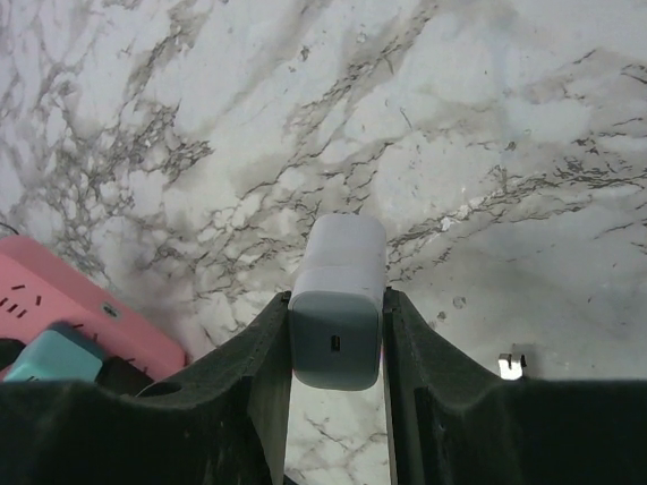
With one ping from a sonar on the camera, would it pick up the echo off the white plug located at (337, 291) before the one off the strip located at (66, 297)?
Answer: yes
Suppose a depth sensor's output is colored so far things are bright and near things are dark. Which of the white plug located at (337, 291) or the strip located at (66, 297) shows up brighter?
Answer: the strip
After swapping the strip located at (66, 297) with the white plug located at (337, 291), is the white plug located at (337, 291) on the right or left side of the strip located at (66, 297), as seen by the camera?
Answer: left
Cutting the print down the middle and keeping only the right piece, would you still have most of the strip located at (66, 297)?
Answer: no
